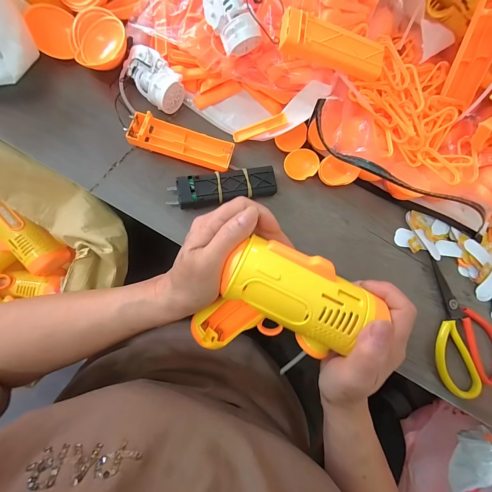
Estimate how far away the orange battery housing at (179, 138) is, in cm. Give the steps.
Endpoints: (130, 123), (230, 160)
Real size ≈ 11.8 cm
Size in pixels = √((230 − 130)² + (160 − 123)²) = 107 px
Focal length ≈ 260 px
Depth = focal length × real size / size in pixels = 260 × 11.8 / 107 = 28.7 cm
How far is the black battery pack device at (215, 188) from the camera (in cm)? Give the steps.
Endpoints: (166, 203), (277, 188)
Real size ≈ 12.4 cm
Size in pixels = √((277 − 166)² + (203 − 188)²) = 112 px
Depth = focal length × real size / size in pixels = 260 × 12.4 / 112 = 28.8 cm
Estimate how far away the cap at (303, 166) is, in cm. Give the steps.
Endpoints: (283, 164), (319, 164)
Real size ≈ 4.3 cm
Size in pixels = 319 − 283 = 36 px
Depth = focal length × real size / size in pixels = 260 × 4.3 / 36 = 31.1 cm
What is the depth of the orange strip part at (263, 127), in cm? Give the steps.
Endpoints: (232, 139), (286, 117)
Real size ≈ 6.6 cm
Size in pixels = √((286 − 232)² + (139 − 117)²) = 58 px
Depth = focal length × real size / size in pixels = 260 × 6.6 / 58 = 29.6 cm
